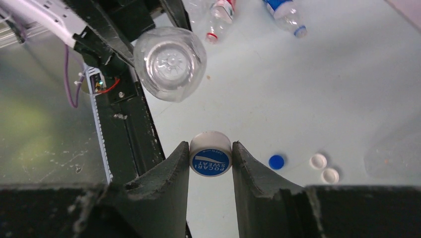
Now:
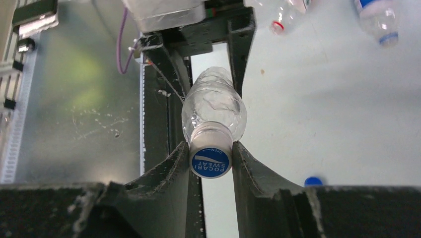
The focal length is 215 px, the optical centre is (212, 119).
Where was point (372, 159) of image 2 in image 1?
[316, 127]
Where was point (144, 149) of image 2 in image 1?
[111, 176]
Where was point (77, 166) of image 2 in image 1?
hidden
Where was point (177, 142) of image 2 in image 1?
[144, 159]
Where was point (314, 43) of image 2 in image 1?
[245, 45]
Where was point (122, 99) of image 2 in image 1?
[77, 133]
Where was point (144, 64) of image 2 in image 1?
[94, 94]
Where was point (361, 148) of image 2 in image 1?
[305, 120]
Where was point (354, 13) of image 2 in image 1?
[270, 16]
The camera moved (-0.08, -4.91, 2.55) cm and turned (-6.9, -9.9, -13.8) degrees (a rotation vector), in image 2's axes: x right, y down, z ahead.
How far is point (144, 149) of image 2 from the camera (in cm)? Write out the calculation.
Same point in image 1: (111, 176)
Lens distortion: small
Without the rotation = (111, 176) rotated by (6.9, 9.9, 13.8) degrees = (148, 127)
Disparity in y = 127 - 149 = -22 px
Pixels from centre = 127 - 119 = 8 px
Depth = (focal length × move down - pixels from centre × move ahead) / disparity = (215 × (-4.91) - 8 × 2.55) / (-22) = (-1055.65 - 20.4) / (-22) = -1076.05 / (-22) = 48.9 cm
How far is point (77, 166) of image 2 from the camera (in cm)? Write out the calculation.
Same point in image 1: hidden, so can't triangulate
Estimated depth ≈ 50.3 cm
